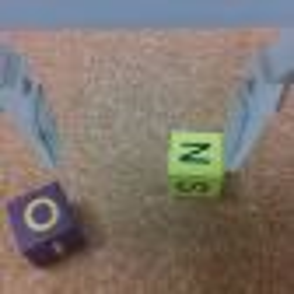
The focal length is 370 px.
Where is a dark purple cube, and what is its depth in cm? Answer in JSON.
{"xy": [47, 229], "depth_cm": 21.7}
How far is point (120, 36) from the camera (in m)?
0.362
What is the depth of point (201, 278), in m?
0.232
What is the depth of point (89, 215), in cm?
25.9
